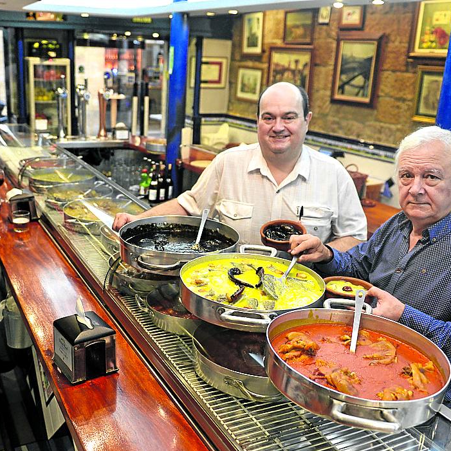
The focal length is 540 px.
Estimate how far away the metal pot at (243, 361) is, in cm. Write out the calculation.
Endpoints: (197, 327), (285, 400)
Real span ≈ 35.9 cm
Span in the image = √((285 - 197)² + (400 - 327)²) = 114 px
Depth = focal length × real span / span in the image = 540 × 35.9 / 114 = 170.1 cm
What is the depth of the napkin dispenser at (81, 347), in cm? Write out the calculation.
Endpoints: (86, 311), (85, 380)
Real span ≈ 25.3 cm
Span in the image = √((86 - 85)² + (380 - 311)²) = 69 px
Depth = focal length × real span / span in the image = 540 × 25.3 / 69 = 198.0 cm
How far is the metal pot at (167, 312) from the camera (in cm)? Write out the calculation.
Endpoints: (160, 285), (190, 336)
Real span ≈ 23.2 cm
Span in the image = √((190 - 160)² + (336 - 285)²) = 59 px
Depth = focal length × real span / span in the image = 540 × 23.2 / 59 = 212.3 cm
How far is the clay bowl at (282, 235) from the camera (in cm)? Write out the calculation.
Endpoints: (260, 233), (306, 233)
Real span ≈ 19.5 cm
Span in the image = 306 - 260 = 46 px
Depth = focal length × real span / span in the image = 540 × 19.5 / 46 = 228.9 cm
